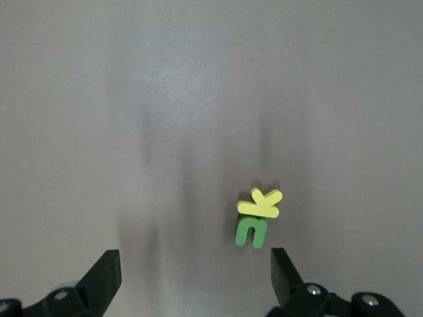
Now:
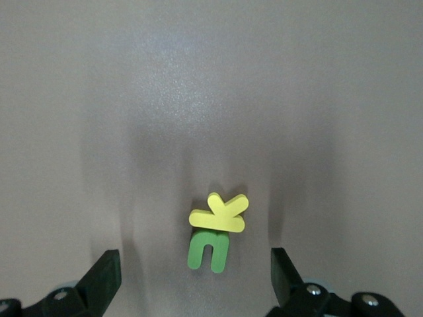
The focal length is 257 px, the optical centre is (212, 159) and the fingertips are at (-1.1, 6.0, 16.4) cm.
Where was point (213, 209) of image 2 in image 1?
[256, 200]
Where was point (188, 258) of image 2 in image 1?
[236, 238]
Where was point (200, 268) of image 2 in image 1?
[245, 245]
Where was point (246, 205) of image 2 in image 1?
[280, 198]
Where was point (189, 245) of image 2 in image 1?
[237, 228]
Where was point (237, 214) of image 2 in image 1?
[273, 204]
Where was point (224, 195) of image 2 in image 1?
[263, 189]
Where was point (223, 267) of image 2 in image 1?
[262, 244]
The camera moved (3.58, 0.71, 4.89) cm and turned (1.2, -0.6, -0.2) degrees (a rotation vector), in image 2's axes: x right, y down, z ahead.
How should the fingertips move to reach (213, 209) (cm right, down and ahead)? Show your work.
In image 1: (256, 200)
Lens distortion: small
With the camera's turn undone = (256, 200) rotated by (-1.2, 0.6, 0.2) degrees = (259, 206)
Parallax in x = 259 - 213 = 46 px
Pixels from centre = 259 - 212 = 47 px
Depth = (focal length * move right - pixels from centre * move ahead) / parallax = (257 * 3.58 - 47 * 4.89) / 46 = (920.06 - 229.83) / 46 = 690.23 / 46 = 15.0 cm
Right of the camera = (x - centre x) * depth / focal length = (213 - 212) * 15.0 / 257 = 0.1 cm
Down from the camera = (y - centre y) * depth / focal length = (209 - 159) * 15.0 / 257 = 2.9 cm
From the fingertips = (right, down, depth) - fingertips = (0.1, 2.9, 15.0) - (-1.1, 6.0, 16.4) = (1.2, -3.1, -1.4) cm
Between the fingers? no
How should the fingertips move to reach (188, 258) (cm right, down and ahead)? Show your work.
In image 1: (236, 238)
Lens distortion: small
With the camera's turn undone = (236, 238) rotated by (-1.2, 0.6, 0.2) degrees = (239, 244)
Parallax in x = 239 - 188 = 51 px
Pixels from centre = 239 - 212 = 27 px
Depth = (focal length * move right - pixels from centre * move ahead) / parallax = (257 * 3.58 - 27 * 4.89) / 51 = (920.06 - 132.03) / 51 = 788.03 / 51 = 15.5 cm
Right of the camera = (x - centre x) * depth / focal length = (188 - 212) * 15.5 / 257 = -1.4 cm
Down from the camera = (y - centre y) * depth / focal length = (258 - 159) * 15.5 / 257 = 6.0 cm
From the fingertips = (right, down, depth) - fingertips = (-1.4, 6.0, 15.5) - (-1.1, 6.0, 16.4) = (-0.3, 0.0, -0.9) cm
Between the fingers? yes
